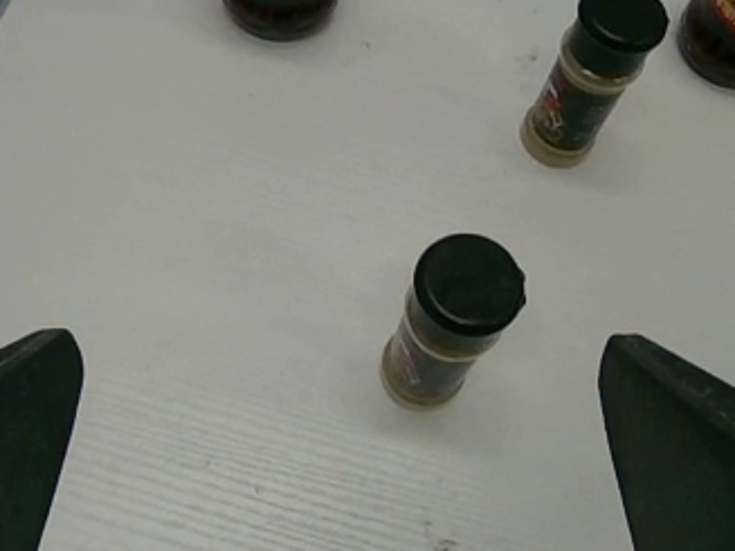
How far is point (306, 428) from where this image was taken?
0.397 m

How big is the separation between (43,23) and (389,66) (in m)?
0.190

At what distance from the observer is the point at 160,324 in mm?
410

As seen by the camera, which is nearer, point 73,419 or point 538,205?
point 73,419

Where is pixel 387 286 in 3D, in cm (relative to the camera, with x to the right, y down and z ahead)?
(1.0, 0.5, 43.0)

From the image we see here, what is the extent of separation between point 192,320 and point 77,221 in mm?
77

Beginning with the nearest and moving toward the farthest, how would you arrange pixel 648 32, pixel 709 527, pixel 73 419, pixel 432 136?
pixel 709 527 → pixel 73 419 → pixel 648 32 → pixel 432 136

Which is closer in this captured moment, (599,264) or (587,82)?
(587,82)

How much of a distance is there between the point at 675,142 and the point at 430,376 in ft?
0.722

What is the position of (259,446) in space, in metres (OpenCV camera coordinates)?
(-0.048, 0.075, 0.391)

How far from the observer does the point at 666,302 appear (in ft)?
1.456

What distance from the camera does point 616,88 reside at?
40.7cm

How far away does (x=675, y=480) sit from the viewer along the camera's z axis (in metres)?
0.115

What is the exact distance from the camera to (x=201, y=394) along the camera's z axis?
39.8cm

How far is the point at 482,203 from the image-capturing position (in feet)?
1.495

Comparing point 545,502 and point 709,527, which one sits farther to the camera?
point 545,502

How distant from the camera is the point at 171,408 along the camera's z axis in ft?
1.294

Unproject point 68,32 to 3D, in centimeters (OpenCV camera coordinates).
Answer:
(-16.2, -13.2, 47.2)

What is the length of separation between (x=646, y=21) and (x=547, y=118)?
0.077 meters

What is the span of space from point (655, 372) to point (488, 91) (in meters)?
0.382

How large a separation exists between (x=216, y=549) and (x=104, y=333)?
11.1cm

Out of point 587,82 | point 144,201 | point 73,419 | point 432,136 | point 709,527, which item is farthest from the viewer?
point 432,136

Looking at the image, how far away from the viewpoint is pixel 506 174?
1.524 ft
